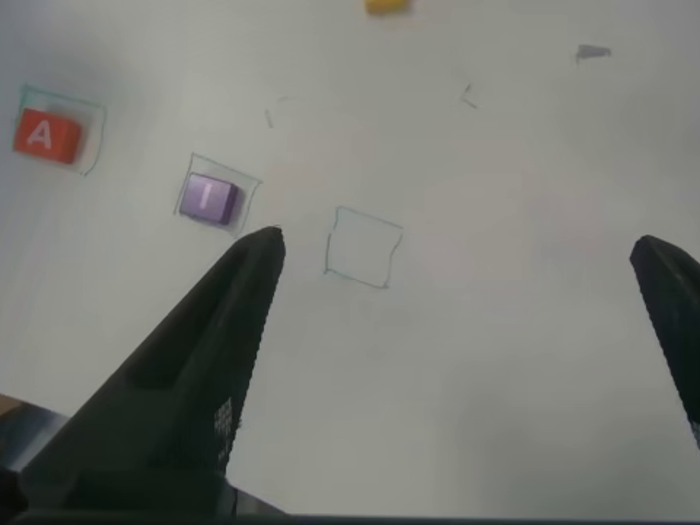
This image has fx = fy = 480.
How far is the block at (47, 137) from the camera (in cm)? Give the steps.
Physical size ≈ 3.0 cm
Endpoints: (42, 158), (53, 114)
Apparent size = √((53 - 42)² + (158 - 114)²) = 45 px
Depth = focal length × physical size / apparent size = 480 × 3.0 / 45 = 32.0 cm
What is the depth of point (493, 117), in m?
0.356
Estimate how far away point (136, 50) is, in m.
0.336
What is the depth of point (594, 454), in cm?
35.2
